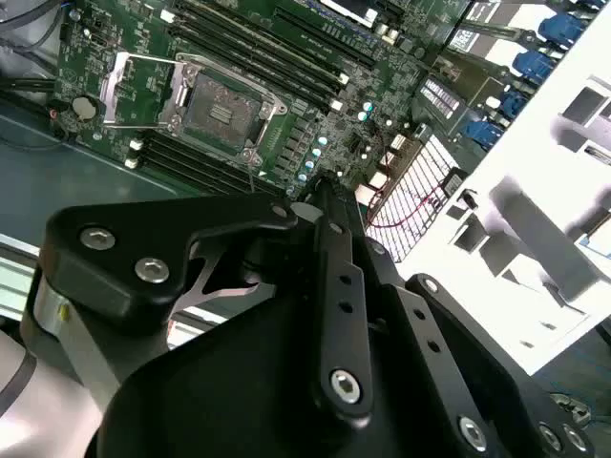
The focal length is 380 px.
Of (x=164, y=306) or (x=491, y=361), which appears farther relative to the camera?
(x=491, y=361)

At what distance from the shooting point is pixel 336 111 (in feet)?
1.098

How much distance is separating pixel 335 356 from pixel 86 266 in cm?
4.9

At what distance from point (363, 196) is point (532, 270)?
0.795ft

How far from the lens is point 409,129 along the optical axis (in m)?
0.333

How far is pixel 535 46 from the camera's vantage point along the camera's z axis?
20.2 centimetres

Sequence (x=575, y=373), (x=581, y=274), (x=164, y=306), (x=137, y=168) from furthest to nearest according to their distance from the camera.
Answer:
(x=575, y=373)
(x=137, y=168)
(x=581, y=274)
(x=164, y=306)

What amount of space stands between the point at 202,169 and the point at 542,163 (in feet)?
1.092

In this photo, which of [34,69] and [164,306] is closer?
[164,306]

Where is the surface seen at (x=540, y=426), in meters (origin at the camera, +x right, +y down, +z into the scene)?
(0.050, 0.043, 0.080)

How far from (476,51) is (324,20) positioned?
0.420 ft

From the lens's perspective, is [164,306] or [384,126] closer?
[164,306]

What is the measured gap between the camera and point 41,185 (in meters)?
0.301

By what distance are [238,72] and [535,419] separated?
314 mm

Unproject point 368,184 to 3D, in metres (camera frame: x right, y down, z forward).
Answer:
(0.058, -0.037, 0.341)

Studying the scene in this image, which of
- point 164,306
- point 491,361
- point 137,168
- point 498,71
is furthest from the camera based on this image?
point 137,168

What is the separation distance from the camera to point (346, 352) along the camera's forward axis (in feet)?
0.238

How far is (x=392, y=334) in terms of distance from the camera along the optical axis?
0.305ft

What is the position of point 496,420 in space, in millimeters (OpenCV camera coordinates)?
(45, 45, 87)

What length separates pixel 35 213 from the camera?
276 mm

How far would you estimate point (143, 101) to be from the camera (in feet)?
1.108

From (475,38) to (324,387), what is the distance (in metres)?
0.330

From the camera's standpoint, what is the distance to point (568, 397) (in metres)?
1.838
